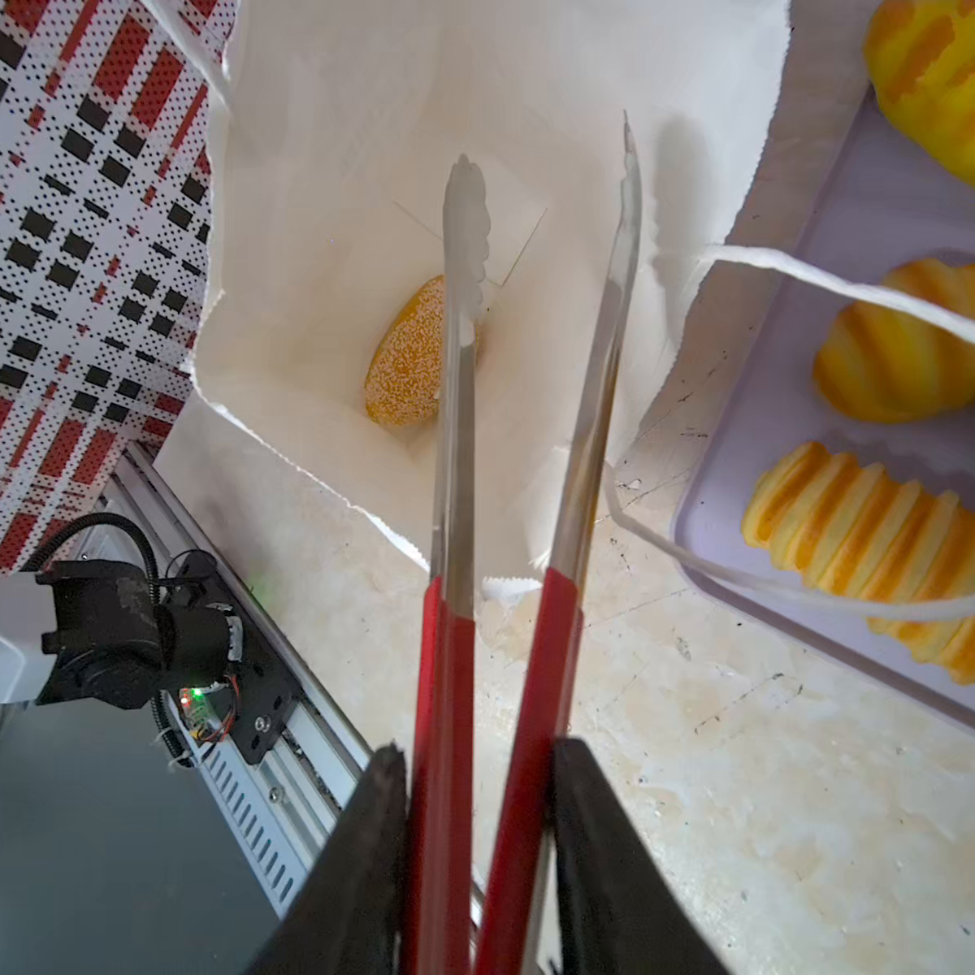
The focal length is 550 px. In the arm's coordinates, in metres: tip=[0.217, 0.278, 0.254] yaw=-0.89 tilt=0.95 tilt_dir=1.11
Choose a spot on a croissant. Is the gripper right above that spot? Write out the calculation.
Croissant: at (873, 539)
Going straight down, the gripper lands at: (703, 725)
Error right in the picture: about 0.086 m
Error up in the picture: about 0.072 m
Picture right, in the arm's axes = (cos(yaw), sin(yaw)) = (cos(-0.89), sin(-0.89)) = (0.629, -0.777)
Picture up, in the arm's axes = (-sin(yaw), cos(yaw)) = (0.777, 0.629)
Move = error right * picture right + error up * picture up = 0.086 * (0.629, -0.777) + 0.072 * (0.777, 0.629) = (0.110, -0.022) m
Goal = tip + move = (0.217, 0.278) + (0.110, -0.022) = (0.327, 0.256) m
Distance to move = sqrt(0.110^2 + (-0.022)^2) = 0.112 m
Lined up (within 0.02 m)? 0.112 >= 0.02, so no
